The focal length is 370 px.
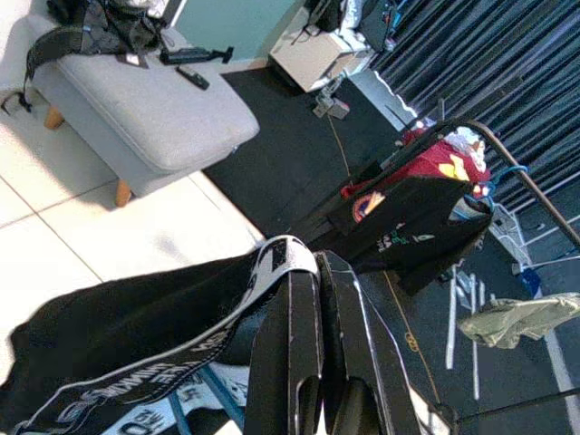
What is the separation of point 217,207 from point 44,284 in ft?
2.10

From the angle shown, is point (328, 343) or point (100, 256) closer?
point (328, 343)

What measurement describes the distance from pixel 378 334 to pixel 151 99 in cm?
102.3

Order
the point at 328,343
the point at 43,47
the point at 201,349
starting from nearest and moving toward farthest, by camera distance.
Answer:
1. the point at 328,343
2. the point at 201,349
3. the point at 43,47

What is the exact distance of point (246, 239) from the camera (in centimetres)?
141.2

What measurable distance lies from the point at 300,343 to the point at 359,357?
1.1 cm

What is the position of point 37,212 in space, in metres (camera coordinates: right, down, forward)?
(-0.666, -0.009, 0.955)

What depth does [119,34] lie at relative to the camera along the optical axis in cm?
93.9

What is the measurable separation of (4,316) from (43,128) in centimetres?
57.6

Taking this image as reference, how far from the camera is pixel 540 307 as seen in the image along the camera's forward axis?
936 millimetres

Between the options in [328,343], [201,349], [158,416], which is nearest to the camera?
[328,343]

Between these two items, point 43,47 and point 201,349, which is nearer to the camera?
point 201,349

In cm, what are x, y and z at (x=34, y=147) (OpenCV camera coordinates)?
(-73.7, -19.7, 104.6)

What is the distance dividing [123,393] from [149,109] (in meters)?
0.91

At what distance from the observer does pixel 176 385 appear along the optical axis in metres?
0.14

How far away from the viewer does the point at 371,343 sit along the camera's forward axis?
0.240 feet

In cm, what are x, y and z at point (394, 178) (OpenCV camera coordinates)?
(23.7, -8.8, 85.1)

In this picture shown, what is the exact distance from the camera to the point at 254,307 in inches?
4.24

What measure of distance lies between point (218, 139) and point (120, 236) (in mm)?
406

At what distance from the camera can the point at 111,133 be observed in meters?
0.93

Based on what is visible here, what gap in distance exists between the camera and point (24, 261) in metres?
0.88

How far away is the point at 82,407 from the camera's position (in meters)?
0.18
